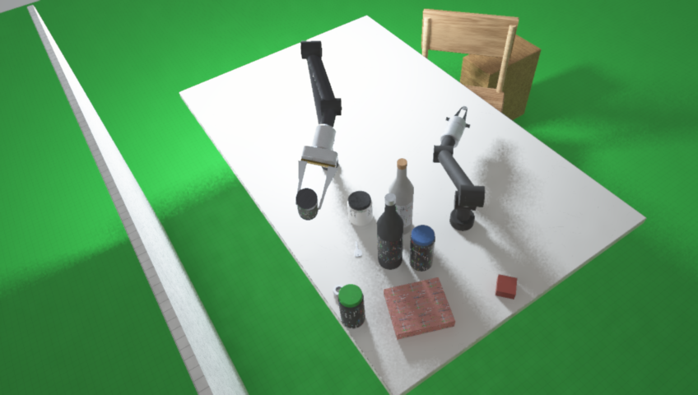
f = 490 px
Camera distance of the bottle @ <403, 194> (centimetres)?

Approximately 145 centimeters.

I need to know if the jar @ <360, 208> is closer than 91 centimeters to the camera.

No.

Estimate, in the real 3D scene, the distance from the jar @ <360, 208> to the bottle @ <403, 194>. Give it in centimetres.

Approximately 17 centimeters.

